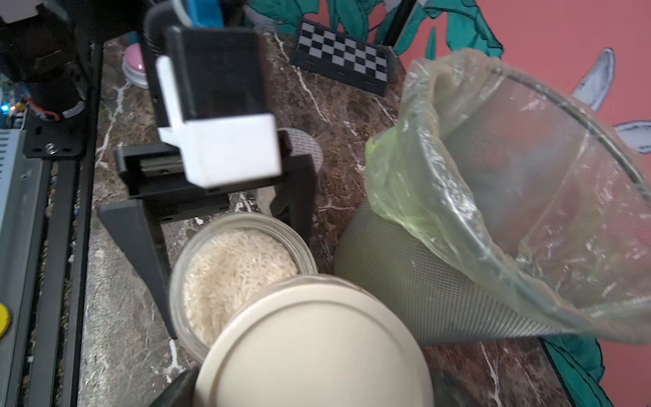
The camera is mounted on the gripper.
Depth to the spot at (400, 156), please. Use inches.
9.2 inches
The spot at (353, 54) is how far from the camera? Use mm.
705 millimeters
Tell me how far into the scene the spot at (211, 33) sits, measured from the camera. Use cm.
9.1 centimeters
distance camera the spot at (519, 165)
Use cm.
36.4 centimeters
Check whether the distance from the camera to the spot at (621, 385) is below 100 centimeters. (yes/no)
yes
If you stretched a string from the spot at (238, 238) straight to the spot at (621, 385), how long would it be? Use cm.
64.7 centimeters
